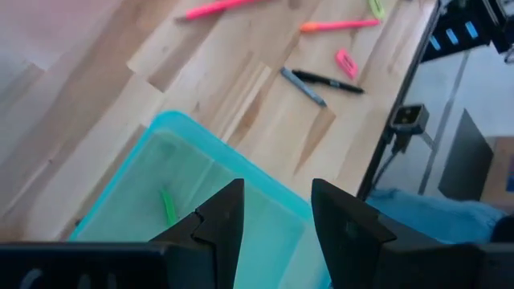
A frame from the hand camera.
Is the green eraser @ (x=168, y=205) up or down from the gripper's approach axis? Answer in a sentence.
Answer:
For pointing at the green eraser @ (x=168, y=205), the required vertical shift in the end effector's frame is down.
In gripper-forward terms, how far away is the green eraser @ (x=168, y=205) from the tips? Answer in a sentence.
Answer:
The forward offset of the green eraser @ (x=168, y=205) from the gripper's fingertips along the gripper's pointing direction is 13.9 cm.
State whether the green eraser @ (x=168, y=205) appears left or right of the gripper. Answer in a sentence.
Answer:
The lateral correction needed for the green eraser @ (x=168, y=205) is to the left.
